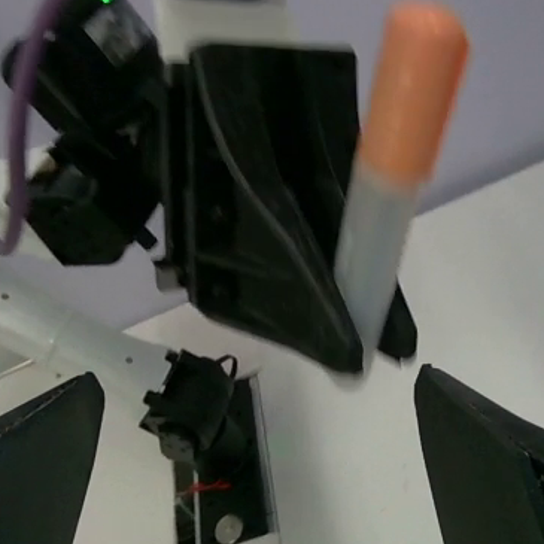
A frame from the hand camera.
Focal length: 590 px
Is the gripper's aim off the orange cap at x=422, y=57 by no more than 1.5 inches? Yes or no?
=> No
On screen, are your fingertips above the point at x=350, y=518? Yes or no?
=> Yes
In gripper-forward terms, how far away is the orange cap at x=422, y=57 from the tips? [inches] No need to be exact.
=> 2 inches
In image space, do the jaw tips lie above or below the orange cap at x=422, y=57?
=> Below
